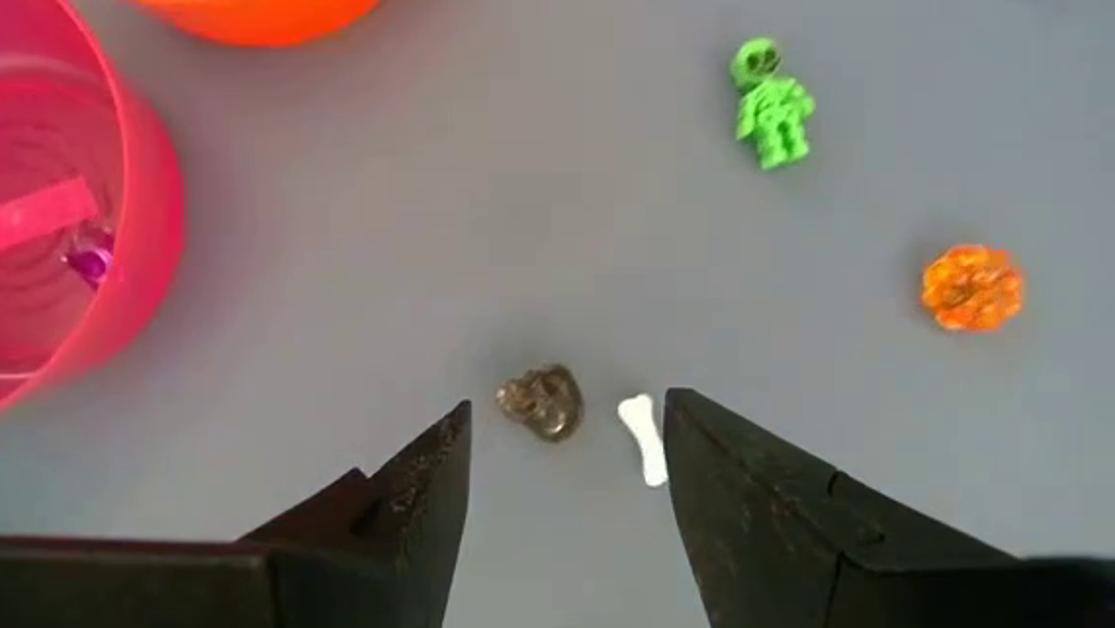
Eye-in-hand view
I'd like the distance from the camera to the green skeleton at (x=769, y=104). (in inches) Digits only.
6.8
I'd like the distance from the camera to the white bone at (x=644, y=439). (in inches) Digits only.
6.9
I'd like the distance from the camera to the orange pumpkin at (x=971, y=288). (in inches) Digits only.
6.7
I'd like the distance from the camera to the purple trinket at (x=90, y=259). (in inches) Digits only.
7.0
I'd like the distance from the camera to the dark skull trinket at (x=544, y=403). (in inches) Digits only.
6.6
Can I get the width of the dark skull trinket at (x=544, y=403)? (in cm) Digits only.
1.9
